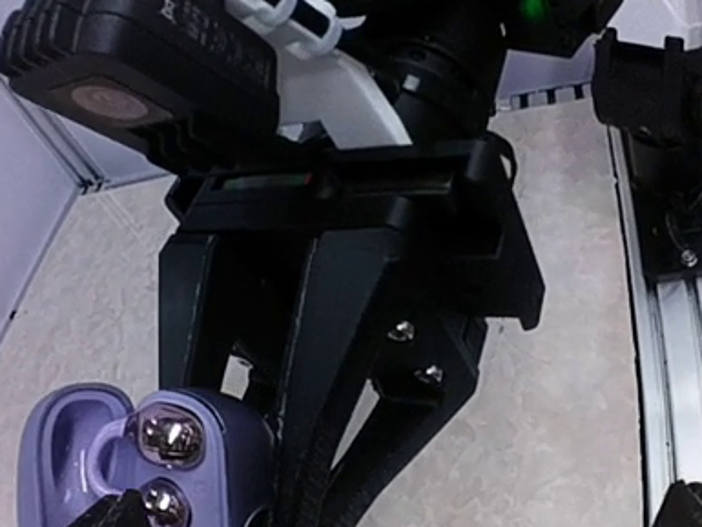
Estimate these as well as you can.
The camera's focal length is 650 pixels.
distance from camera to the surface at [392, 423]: 15.8 cm.
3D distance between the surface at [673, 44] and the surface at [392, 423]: 32.3 cm.
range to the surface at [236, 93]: 11.6 cm.
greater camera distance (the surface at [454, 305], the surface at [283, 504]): The surface at [454, 305].
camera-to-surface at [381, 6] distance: 19.0 cm.
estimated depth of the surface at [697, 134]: 38.7 cm.
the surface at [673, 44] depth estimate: 35.1 cm.
